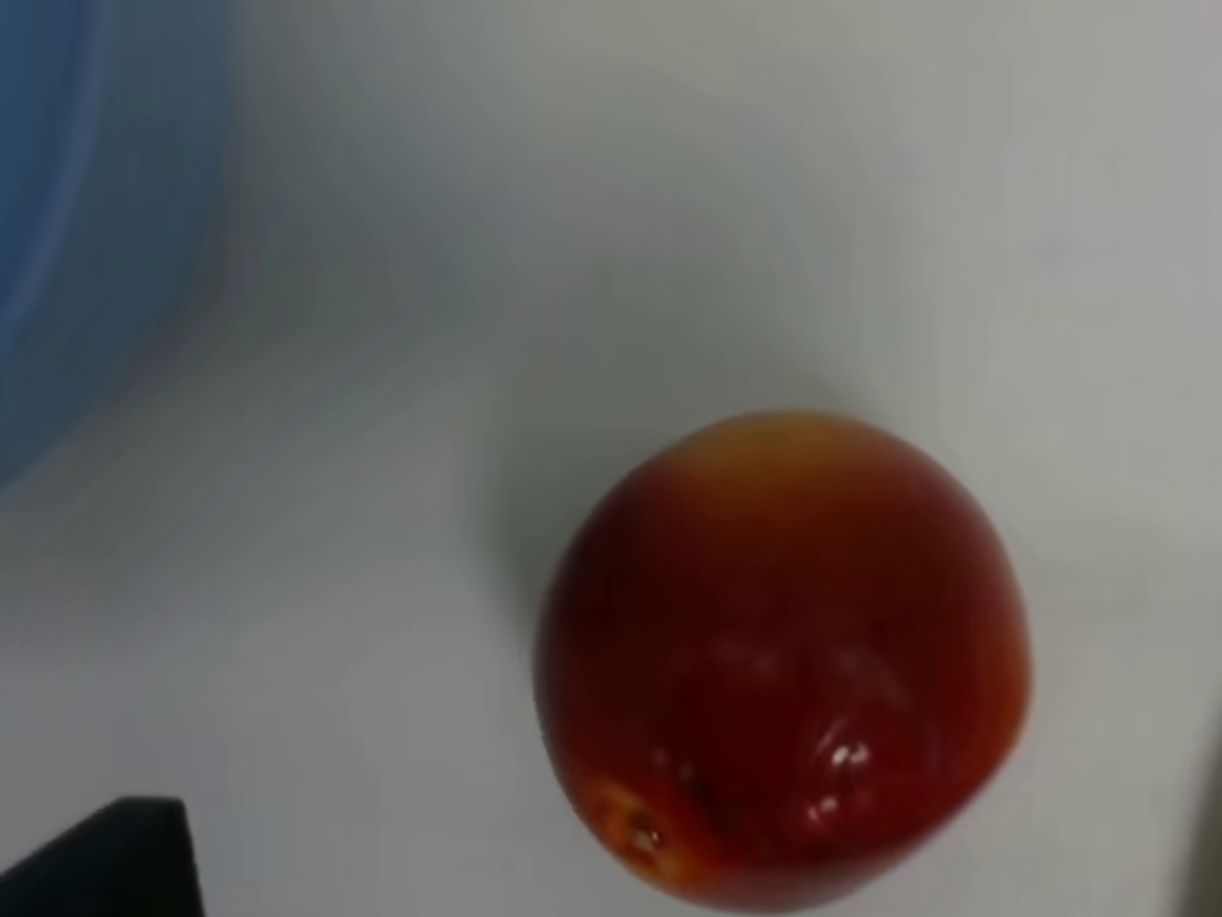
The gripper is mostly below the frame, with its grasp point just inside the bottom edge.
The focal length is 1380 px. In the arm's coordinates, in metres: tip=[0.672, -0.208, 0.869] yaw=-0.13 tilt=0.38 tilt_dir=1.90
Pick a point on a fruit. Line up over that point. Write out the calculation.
Fruit: pixel (782, 663)
Going straight down, the gripper lands at: (846, 774)
Error right in the picture ~ -0.008 m
Error up in the picture ~ 0.015 m
Picture right, in the arm's axes = (cos(yaw), sin(yaw)) = (cos(-0.13), sin(-0.13)) = (0.992, -0.130)
Picture up, in the arm's axes = (-sin(yaw), cos(yaw)) = (0.130, 0.992)
Move = error right * picture right + error up * picture up = -0.008 * (0.992, -0.130) + 0.015 * (0.130, 0.992) = (-0.006, 0.016) m
Goal = tip + move = (0.672, -0.208) + (-0.006, 0.016) = (0.666, -0.192) m
Length of the move = sqrt((-0.006)**2 + 0.016**2) = 0.017 m
Lined up already (within 0.02 m)? 0.017 < 0.02, so yes
